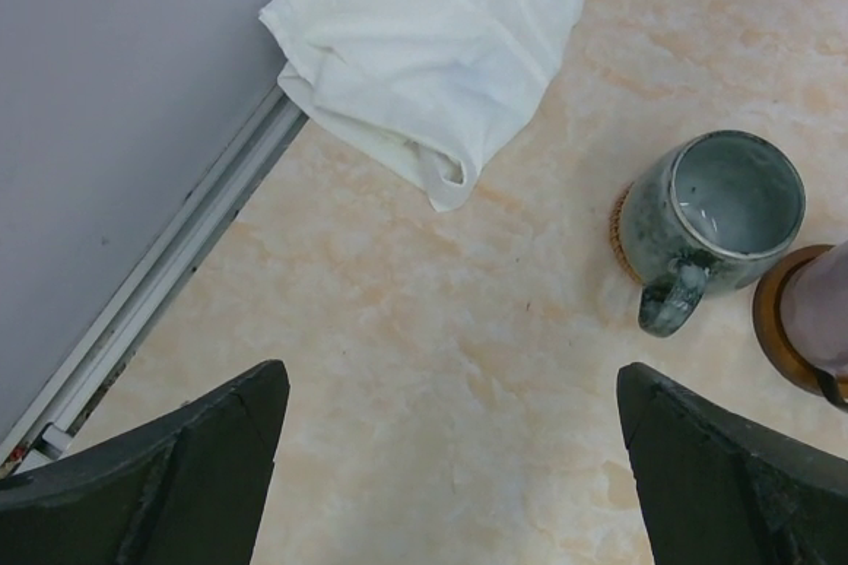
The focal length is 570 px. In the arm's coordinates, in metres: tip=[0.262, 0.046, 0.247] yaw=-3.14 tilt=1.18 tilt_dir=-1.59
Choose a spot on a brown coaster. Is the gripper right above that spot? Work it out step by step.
Brown coaster: at (781, 354)
Going straight down, the gripper lands at: (436, 443)
Error right in the image ≈ 0.232 m
Error up in the image ≈ 0.059 m
Image right, in the arm's axes = (cos(yaw), sin(yaw)) = (cos(-3.14), sin(-3.14)) = (-1.000, -0.002)
Image up, in the arm's axes = (-sin(yaw), cos(yaw)) = (0.002, -1.000)
Move = error right * image right + error up * image up = 0.232 * (-1.000, -0.002) + 0.059 * (0.002, -1.000) = (-0.232, -0.059) m
Goal = tip + move = (0.262, 0.046) + (-0.232, -0.059) = (0.030, -0.013) m
Length of the move = sqrt((-0.232)^2 + (-0.059)^2) = 0.239 m
Lined up (within 0.02 m)? 0.239 >= 0.02, so no
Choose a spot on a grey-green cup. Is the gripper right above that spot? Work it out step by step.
Grey-green cup: at (712, 215)
Going straight down, the gripper lands at: (436, 443)
Error right in the image ≈ 0.189 m
Error up in the image ≈ 0.153 m
Image right, in the arm's axes = (cos(yaw), sin(yaw)) = (cos(-3.14), sin(-3.14)) = (-1.000, -0.002)
Image up, in the arm's axes = (-sin(yaw), cos(yaw)) = (0.002, -1.000)
Move = error right * image right + error up * image up = 0.189 * (-1.000, -0.002) + 0.153 * (0.002, -1.000) = (-0.189, -0.153) m
Goal = tip + move = (0.262, 0.046) + (-0.189, -0.153) = (0.073, -0.107) m
Length of the move = sqrt((-0.189)^2 + (-0.153)^2) = 0.243 m
Lined up (within 0.02 m)? 0.243 >= 0.02, so no
